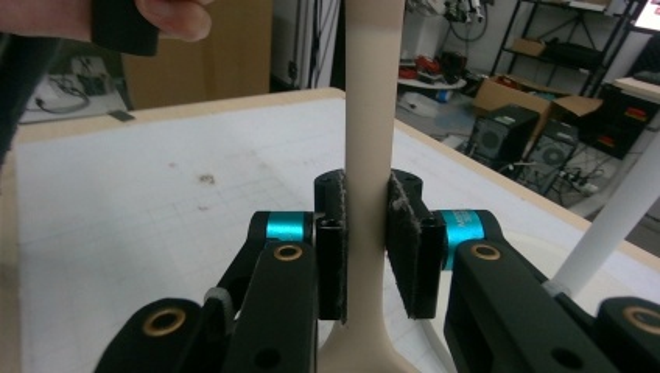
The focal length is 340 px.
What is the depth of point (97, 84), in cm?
193.7
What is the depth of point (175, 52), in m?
1.669
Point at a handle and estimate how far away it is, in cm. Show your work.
Pixel: (125, 33)
Edge pixels: (92, 27), (156, 27)
Size in pixels = 156 - 92 = 64 px
Real size ≈ 2.3 cm
Distance from the camera = focal length * real size / size in pixels = 340 * 2.3 / 64 = 12.2 cm
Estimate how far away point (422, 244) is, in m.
0.074
